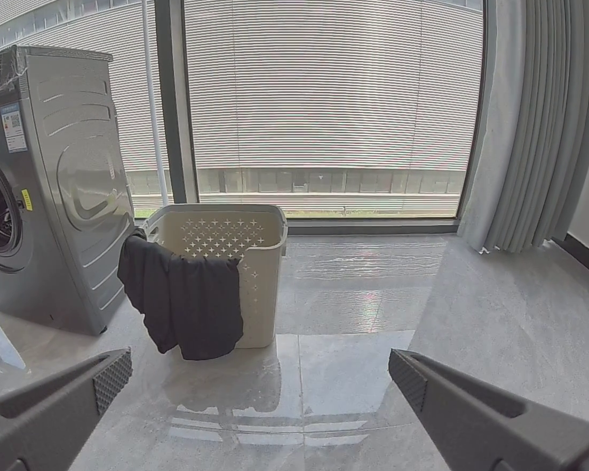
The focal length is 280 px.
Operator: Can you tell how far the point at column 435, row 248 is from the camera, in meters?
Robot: 1.298 m
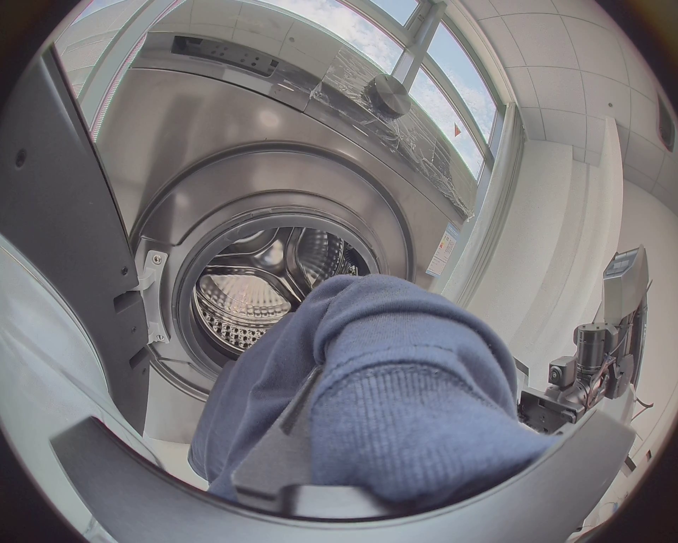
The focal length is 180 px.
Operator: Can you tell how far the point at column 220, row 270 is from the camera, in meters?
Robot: 0.447 m
